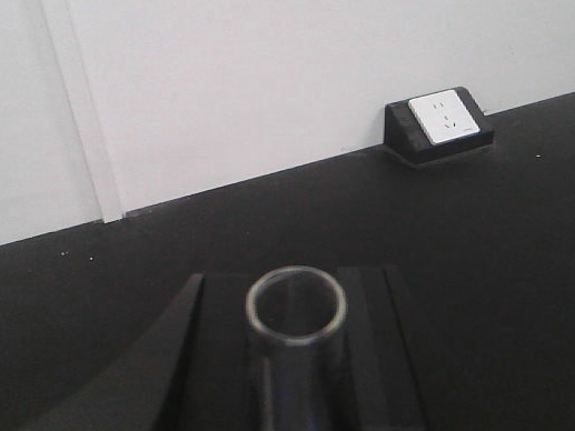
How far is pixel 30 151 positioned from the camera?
669 mm

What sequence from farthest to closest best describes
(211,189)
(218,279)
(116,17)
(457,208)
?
(211,189), (457,208), (116,17), (218,279)

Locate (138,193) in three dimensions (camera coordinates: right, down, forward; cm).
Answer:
(-20.4, -3.0, 75.4)

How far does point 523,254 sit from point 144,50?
0.51m

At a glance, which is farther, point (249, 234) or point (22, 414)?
point (249, 234)

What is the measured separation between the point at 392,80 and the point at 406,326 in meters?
0.78

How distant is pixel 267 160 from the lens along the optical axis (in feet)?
2.66

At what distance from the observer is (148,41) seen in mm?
658

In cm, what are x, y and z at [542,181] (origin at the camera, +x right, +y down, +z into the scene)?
(34.9, -4.7, 75.4)

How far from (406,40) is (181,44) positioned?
13.30 inches

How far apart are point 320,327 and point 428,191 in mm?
677

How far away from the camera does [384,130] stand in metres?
0.87

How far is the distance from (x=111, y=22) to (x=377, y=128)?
42.7 cm

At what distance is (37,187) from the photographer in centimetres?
69.4

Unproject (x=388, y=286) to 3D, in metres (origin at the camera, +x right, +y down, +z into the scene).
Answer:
(0.020, 0.014, 0.112)

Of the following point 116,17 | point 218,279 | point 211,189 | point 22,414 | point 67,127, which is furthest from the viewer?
point 211,189

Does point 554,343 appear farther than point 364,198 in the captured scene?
No

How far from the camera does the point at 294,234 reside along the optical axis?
0.69m

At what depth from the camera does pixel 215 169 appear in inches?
30.84

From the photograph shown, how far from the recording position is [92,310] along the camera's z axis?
604 mm

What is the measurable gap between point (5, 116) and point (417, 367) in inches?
26.18

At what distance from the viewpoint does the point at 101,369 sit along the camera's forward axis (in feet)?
1.76
